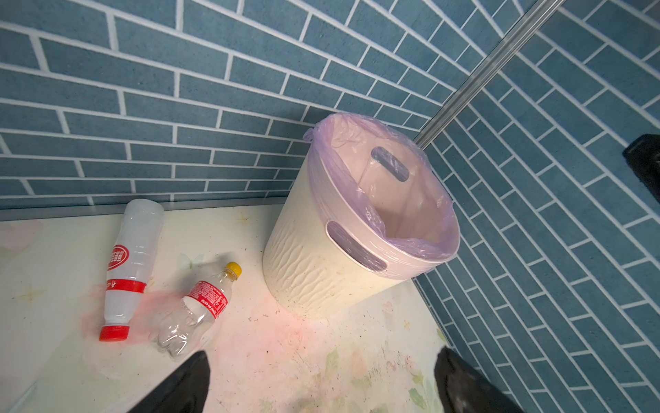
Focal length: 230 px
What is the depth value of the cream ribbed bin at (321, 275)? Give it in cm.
The z-distance from the camera to the cream ribbed bin at (321, 275) is 34.8 cm.

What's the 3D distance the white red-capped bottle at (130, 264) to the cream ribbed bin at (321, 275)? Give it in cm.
Between the white red-capped bottle at (130, 264) and the cream ribbed bin at (321, 275), the distance is 29.1 cm.

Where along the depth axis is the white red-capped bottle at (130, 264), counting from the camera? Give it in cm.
Measured from the camera, the white red-capped bottle at (130, 264) is 35.0 cm away.

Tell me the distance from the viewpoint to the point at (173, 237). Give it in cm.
From the lens, the point at (173, 237) is about 44.3 cm away.

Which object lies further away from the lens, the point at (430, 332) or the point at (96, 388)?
When the point at (430, 332) and the point at (96, 388) are compared by camera distance, the farther is the point at (430, 332).

